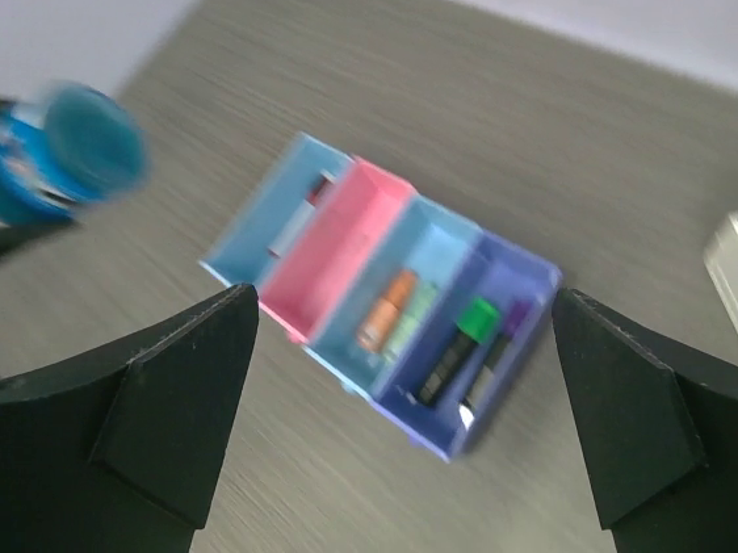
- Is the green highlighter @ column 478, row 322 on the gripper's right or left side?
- Right
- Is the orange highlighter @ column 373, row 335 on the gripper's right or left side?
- Left
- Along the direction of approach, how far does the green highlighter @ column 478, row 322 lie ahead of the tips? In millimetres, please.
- Roughly 152 mm
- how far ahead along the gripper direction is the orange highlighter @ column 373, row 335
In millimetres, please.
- Roughly 156 mm
